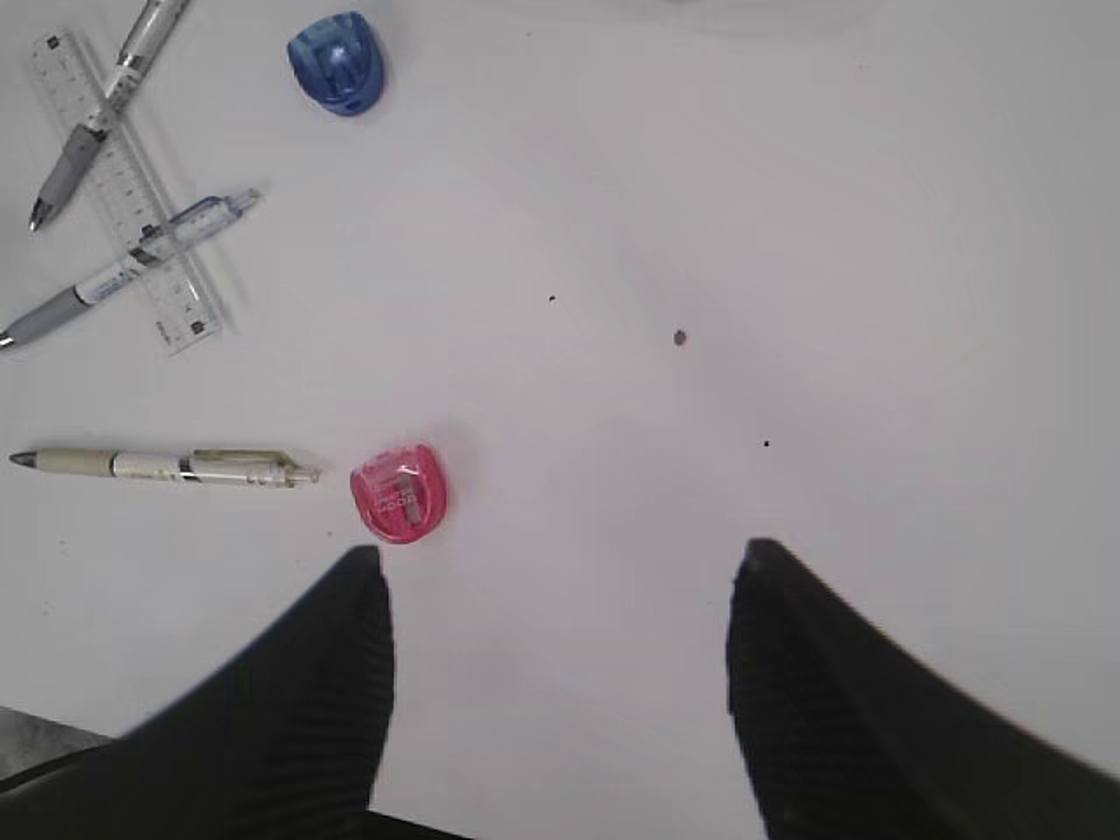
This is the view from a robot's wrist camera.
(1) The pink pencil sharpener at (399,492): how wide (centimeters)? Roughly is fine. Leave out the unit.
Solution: 4
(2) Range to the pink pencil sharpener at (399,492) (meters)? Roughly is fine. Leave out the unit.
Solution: 0.37
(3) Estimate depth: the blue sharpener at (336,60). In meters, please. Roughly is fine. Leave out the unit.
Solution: 0.38
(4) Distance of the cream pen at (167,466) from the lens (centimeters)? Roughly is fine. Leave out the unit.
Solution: 39
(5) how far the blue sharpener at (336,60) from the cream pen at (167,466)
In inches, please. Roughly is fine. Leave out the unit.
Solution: 8
